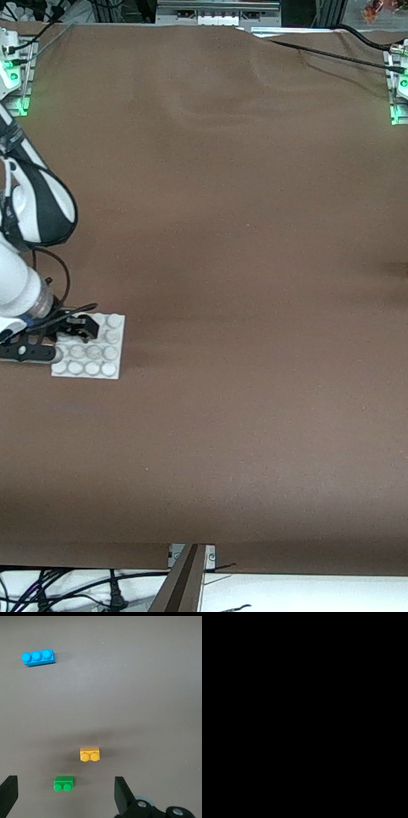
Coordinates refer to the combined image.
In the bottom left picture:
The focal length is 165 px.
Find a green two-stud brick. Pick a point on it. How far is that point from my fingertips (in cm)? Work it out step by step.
Where the fingertips would meet: at (66, 780), depth ≈ 16.4 cm
Green two-stud brick: at (64, 783), depth ≈ 54.1 cm
Forward = object depth - fingertip depth = 54.1 - 16.4 = 37.7 cm
Right of the fingertips ≈ -3.2 cm
Down from the fingertips ≈ 15.5 cm
Straight-line distance = sqrt(forward^2 + right^2 + down^2) = sqrt(37.7^2 + (-3.2)^2 + 15.5^2) = 40.9 cm
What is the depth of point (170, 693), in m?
0.530
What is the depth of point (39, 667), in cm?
53.7
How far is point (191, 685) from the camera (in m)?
0.523
